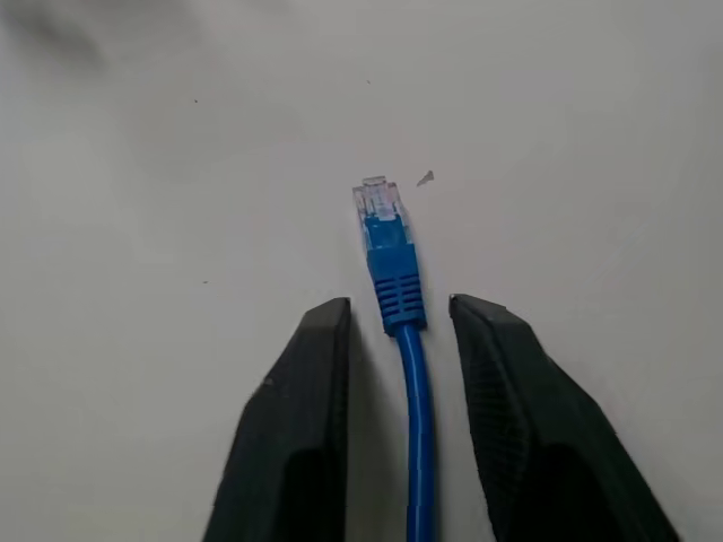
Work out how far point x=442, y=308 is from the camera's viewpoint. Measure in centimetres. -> 11
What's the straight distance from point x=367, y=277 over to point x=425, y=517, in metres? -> 0.06
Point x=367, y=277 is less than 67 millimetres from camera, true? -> No
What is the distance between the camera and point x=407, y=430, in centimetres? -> 10
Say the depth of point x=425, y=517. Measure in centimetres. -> 8
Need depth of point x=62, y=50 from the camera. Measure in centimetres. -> 18
